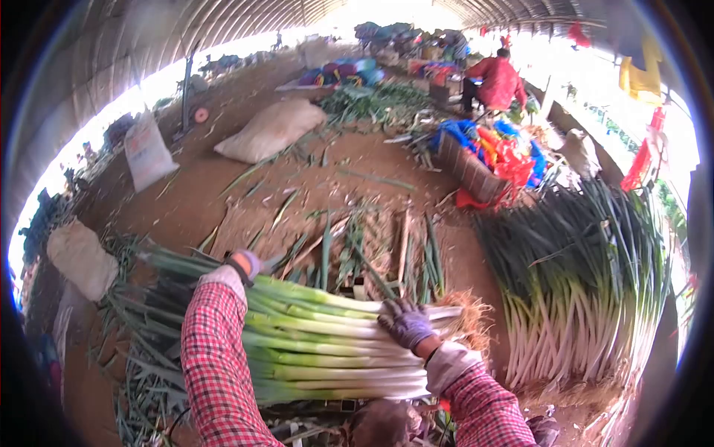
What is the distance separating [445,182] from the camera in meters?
1.389

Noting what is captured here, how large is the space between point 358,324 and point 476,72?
2.672 metres

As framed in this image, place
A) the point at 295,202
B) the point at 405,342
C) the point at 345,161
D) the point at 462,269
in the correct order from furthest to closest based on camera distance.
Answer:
the point at 345,161
the point at 295,202
the point at 462,269
the point at 405,342

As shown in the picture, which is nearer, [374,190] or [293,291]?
[293,291]

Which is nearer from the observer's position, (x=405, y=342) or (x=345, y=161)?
(x=405, y=342)

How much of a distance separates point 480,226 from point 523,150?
926 millimetres

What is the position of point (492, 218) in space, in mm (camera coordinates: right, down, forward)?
(777, -25, 1146)

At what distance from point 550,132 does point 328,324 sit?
2996 mm

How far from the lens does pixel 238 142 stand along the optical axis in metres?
2.052

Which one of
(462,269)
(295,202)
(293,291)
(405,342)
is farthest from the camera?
(295,202)

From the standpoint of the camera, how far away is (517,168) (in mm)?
1040

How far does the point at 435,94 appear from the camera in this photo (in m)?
2.158

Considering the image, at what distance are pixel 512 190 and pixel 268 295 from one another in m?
1.330

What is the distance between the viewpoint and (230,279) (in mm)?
333

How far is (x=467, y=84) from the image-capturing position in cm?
202.0

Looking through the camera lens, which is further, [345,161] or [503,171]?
[345,161]

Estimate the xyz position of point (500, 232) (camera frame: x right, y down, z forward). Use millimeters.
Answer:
(766, 55, 1041)

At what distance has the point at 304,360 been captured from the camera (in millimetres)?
391

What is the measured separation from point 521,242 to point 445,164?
80.4cm

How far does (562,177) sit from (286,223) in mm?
2095

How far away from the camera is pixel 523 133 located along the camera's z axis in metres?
1.674

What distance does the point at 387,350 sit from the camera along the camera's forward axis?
1.438 ft

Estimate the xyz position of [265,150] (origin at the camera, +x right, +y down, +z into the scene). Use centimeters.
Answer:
(-78.9, -62.8, 181.2)
